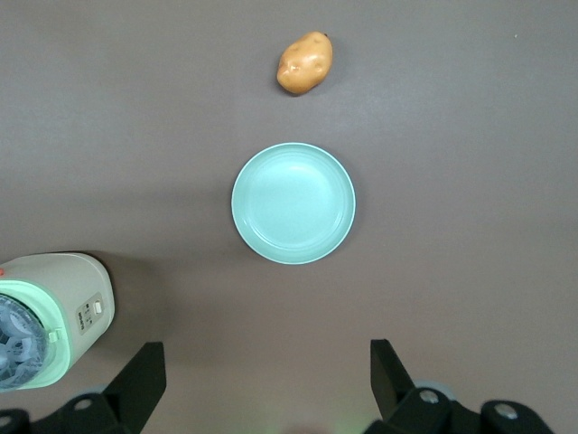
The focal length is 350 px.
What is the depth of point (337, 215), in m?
0.577
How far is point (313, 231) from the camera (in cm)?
58.6
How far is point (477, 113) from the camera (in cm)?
55.2
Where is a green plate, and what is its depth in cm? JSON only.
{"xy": [293, 202], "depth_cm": 57.7}
